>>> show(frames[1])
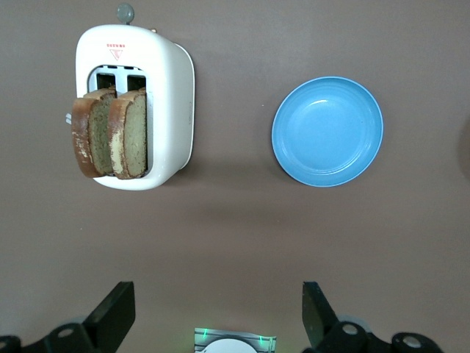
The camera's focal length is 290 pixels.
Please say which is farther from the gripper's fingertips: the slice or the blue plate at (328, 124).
the blue plate

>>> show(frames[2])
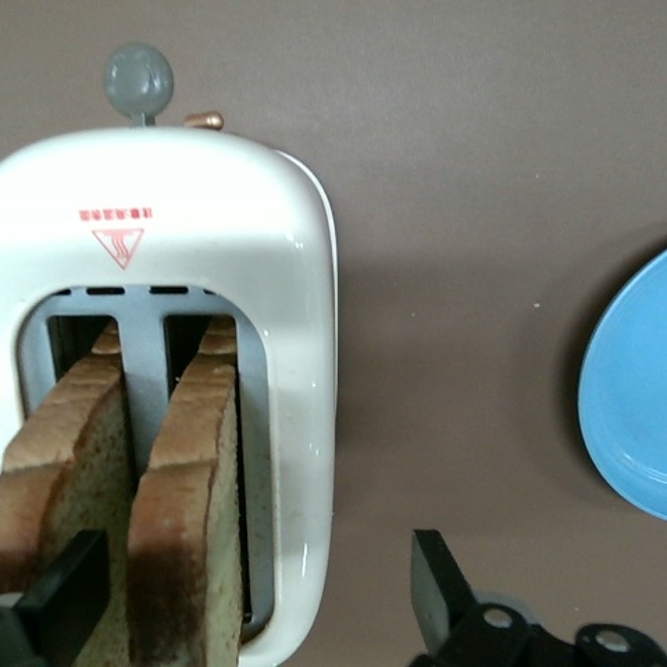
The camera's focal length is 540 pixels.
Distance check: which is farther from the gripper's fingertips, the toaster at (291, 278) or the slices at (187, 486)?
the toaster

